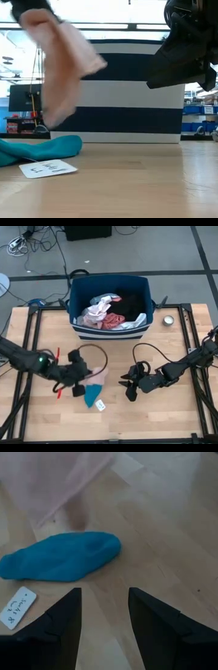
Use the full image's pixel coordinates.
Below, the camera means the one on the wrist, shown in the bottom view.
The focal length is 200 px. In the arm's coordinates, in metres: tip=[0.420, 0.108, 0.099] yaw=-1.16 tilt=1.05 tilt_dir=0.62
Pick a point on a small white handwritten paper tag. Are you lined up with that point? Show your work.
Small white handwritten paper tag: pixel (17, 607)
Spot straight below the gripper: (134, 646)
Offset right in the image ≈ -0.144 m
Offset up in the image ≈ 0.058 m
Image right, in the arm's axes = (cos(yaw), sin(yaw)) = (cos(-1.16), sin(-1.16)) = (0.399, -0.917)
Image up, in the arm's axes = (-sin(yaw), cos(yaw)) = (0.917, 0.399)
Move = offset right × image right + offset up × image up = -0.144 × (0.399, -0.917) + 0.058 × (0.917, 0.399) = (-0.004, 0.155) m
Goal = tip + move = (0.420, 0.108) + (-0.004, 0.155) = (0.416, 0.263) m
Distance to move = √((-0.004)² + 0.155²) = 0.155 m
Lined up (within 0.02 m)? 0.155 ≥ 0.02, so no
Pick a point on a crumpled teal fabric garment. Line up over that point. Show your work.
Crumpled teal fabric garment: pixel (57, 556)
Spot straight below the gripper: (134, 646)
Offset right in the image ≈ -0.081 m
Offset up in the image ≈ 0.114 m
Image right, in the arm's axes = (cos(yaw), sin(yaw)) = (cos(-1.16), sin(-1.16)) = (0.399, -0.917)
Image up, in the arm's axes = (-sin(yaw), cos(yaw)) = (0.917, 0.399)
Move = offset right × image right + offset up × image up = -0.081 × (0.399, -0.917) + 0.114 × (0.917, 0.399) = (0.072, 0.120) m
Goal = tip + move = (0.420, 0.108) + (0.072, 0.120) = (0.492, 0.228) m
Distance to move = √(0.072² + 0.120²) = 0.140 m
Lined up to begin with (within 0.02 m)? 0.140 ≥ 0.02, so no
